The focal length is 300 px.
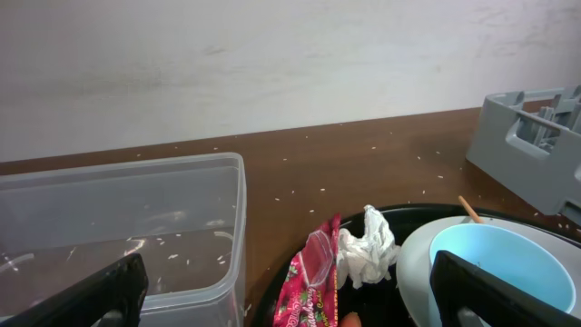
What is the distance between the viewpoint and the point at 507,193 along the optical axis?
0.399m

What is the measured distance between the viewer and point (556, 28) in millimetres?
624

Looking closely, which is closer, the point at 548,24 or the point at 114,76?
the point at 114,76

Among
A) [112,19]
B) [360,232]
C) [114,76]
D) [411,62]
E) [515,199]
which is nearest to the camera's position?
[360,232]

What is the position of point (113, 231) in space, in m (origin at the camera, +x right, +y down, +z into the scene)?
(-0.217, 0.082, 0.358)

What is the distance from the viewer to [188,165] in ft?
1.071

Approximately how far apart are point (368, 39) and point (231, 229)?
448 millimetres

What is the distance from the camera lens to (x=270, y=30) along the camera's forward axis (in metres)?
0.545

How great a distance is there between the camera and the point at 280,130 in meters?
0.639

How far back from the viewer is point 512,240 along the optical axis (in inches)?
8.03

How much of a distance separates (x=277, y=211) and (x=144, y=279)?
0.306 meters

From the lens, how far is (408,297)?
248 mm

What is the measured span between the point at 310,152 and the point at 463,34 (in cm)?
40.6

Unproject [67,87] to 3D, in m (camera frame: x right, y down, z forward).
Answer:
(-0.414, -0.142, 0.540)

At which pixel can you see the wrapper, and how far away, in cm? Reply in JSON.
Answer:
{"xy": [314, 278], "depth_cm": 27.2}

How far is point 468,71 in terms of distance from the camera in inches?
25.19

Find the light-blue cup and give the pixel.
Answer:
[495, 267]

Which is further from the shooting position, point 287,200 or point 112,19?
point 112,19

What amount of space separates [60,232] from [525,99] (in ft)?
2.206
